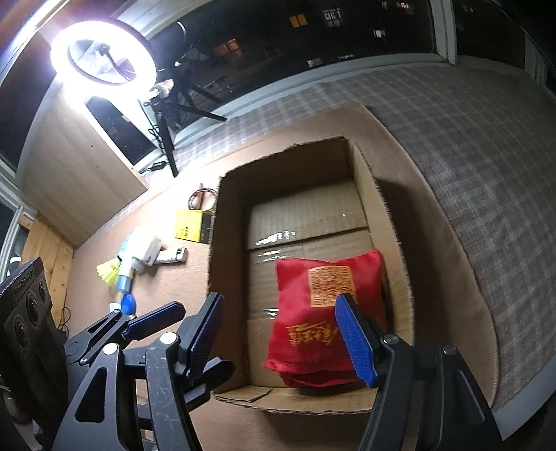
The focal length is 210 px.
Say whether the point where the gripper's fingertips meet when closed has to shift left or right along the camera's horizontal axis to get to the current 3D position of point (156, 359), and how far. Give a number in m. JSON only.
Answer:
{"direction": "left", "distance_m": 0.045}

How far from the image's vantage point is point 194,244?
1.054 feet

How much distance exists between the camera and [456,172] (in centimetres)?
20.9

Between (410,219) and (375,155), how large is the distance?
0.111m

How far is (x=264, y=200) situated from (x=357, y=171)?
0.425 ft

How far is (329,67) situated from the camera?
40.2 cm

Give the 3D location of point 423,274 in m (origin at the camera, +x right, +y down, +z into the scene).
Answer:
(0.148, 0.035, 0.183)

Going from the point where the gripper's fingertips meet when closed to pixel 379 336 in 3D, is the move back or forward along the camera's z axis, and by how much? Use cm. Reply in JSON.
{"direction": "back", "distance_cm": 5.2}

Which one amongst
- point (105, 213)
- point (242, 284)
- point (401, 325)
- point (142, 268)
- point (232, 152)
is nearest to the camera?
point (401, 325)

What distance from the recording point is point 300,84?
0.429 m

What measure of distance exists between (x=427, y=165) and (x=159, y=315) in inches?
13.93

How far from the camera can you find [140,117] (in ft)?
1.307

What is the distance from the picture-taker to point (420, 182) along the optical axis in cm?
22.2

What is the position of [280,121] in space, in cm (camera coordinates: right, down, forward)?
(0.2, -24.1, 38.5)

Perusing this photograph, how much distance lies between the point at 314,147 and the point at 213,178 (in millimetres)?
218

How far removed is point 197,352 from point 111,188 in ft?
2.026

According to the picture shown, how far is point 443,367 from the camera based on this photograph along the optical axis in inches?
2.03

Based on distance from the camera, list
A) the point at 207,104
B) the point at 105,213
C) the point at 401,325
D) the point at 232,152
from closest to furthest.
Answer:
the point at 401,325, the point at 232,152, the point at 207,104, the point at 105,213

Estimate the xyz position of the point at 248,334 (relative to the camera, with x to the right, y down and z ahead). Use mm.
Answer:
(-34, 106, 223)

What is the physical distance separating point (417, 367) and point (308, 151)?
0.234 meters

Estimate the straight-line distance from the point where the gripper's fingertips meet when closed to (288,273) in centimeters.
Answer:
6.9

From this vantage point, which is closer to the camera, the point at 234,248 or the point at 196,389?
the point at 196,389

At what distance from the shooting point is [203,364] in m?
0.075

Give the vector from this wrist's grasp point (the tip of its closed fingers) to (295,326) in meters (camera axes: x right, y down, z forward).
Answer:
(0.012, 0.031, 0.030)

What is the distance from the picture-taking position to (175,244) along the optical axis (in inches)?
13.40

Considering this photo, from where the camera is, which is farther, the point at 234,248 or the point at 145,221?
the point at 145,221
